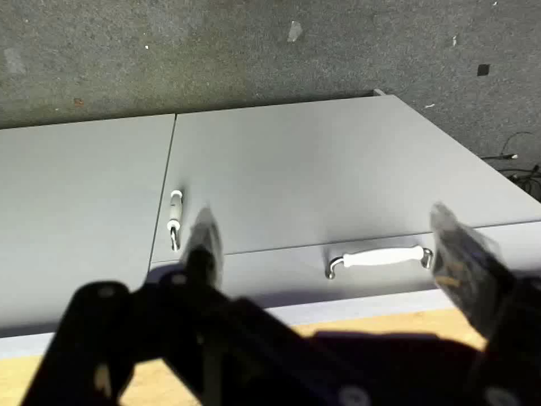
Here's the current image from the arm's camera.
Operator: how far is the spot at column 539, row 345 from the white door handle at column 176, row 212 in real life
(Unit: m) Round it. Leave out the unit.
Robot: 0.60
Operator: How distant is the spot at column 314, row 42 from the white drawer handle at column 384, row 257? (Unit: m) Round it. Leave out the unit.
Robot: 0.91
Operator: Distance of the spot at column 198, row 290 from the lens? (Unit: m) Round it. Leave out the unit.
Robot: 0.11
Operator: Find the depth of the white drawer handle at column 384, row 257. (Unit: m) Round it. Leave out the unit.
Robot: 0.56
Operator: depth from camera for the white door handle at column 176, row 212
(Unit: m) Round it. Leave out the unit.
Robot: 0.65
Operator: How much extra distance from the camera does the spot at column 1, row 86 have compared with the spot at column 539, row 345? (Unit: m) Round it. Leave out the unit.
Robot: 1.09
